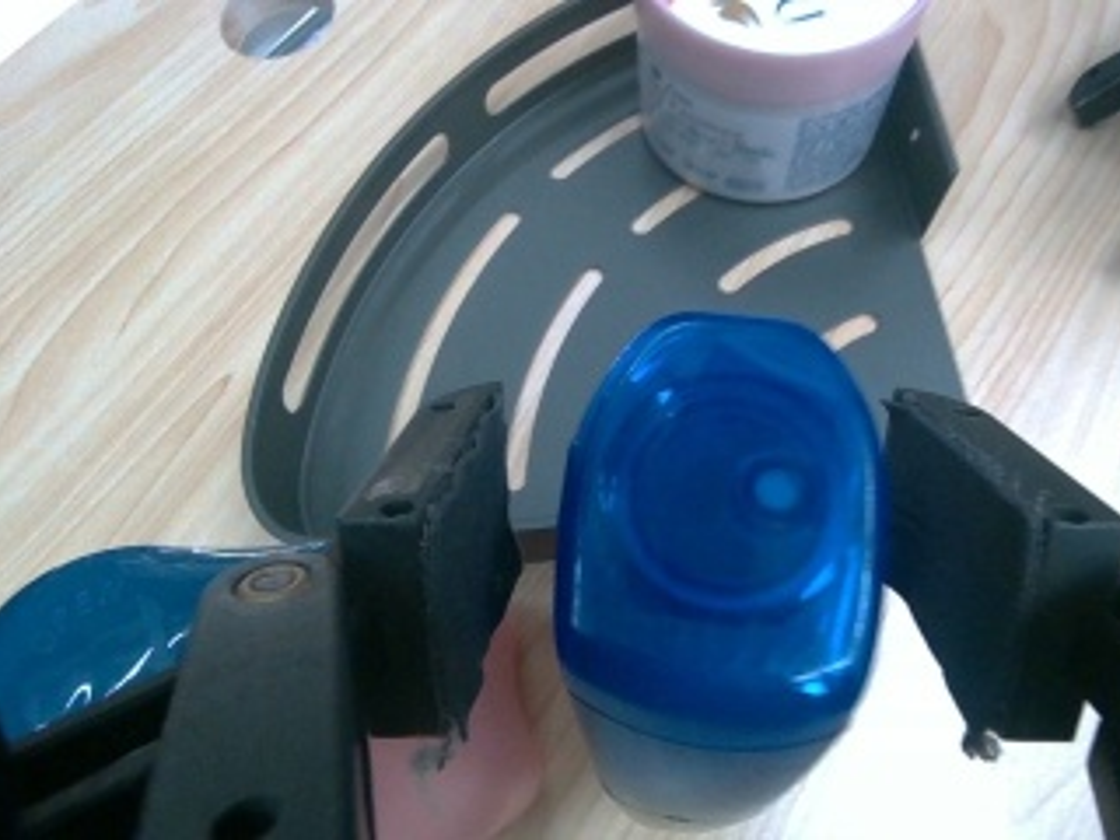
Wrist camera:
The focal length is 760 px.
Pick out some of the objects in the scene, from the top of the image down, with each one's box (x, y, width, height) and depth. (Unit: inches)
gray slotted tray: [245, 0, 714, 539], 11.0 in
pink plastic jar: [634, 0, 294, 203], 9.3 in

